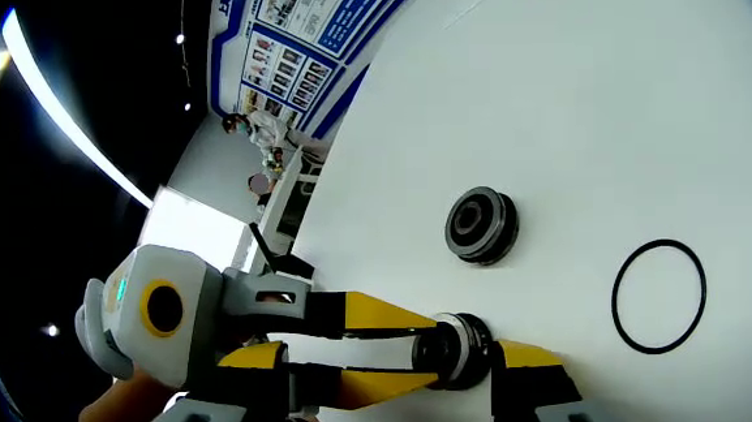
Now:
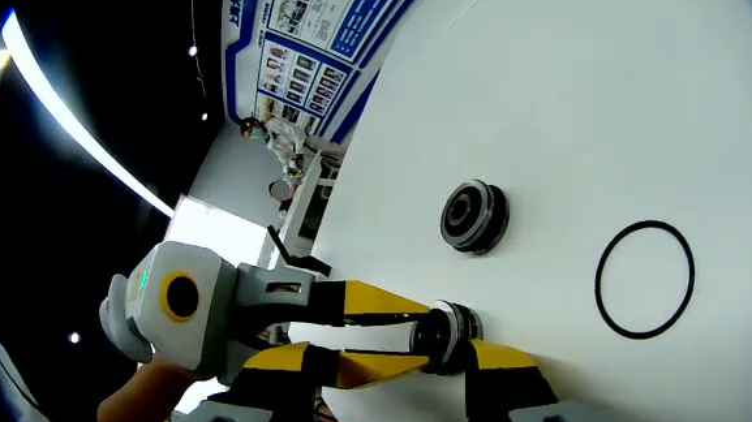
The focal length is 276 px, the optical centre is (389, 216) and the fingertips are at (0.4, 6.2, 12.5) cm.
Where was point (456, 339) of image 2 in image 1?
[467, 353]
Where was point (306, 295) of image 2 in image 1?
[302, 306]
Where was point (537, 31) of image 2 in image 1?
[546, 38]
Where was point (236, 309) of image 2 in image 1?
[223, 318]
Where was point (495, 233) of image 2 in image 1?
[506, 244]
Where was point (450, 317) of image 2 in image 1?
[459, 331]
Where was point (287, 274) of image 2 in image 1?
[278, 281]
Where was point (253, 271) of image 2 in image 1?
[240, 277]
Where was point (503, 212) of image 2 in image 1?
[514, 223]
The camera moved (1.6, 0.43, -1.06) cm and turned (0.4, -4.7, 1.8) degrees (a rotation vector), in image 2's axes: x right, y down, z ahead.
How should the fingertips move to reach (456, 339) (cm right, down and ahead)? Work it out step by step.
Match in image 1: (467, 353)
Lens distortion: too large to triangulate
Estimated depth ≈ 12.1 cm
Right of the camera ≈ 3.2 cm
Down from the camera ≈ 5.9 cm
Offset = (right, down, depth) - fingertips = (3.2, 5.9, 12.1) - (0.4, 6.2, 12.5) = (2.8, -0.3, -0.4) cm
Would the fingertips close on that exact spot? maybe
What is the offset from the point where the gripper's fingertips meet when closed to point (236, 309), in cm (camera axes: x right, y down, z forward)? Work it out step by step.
Match in image 1: (223, 318)
Lens distortion: too large to triangulate
Estimated depth ≈ 15.0 cm
Right of the camera ≈ -9.8 cm
Down from the camera ≈ 6.0 cm
Offset = (right, down, depth) - fingertips = (-9.8, 6.0, 15.0) - (0.4, 6.2, 12.5) = (-10.2, -0.2, 2.5) cm
Would the fingertips close on that exact spot? no
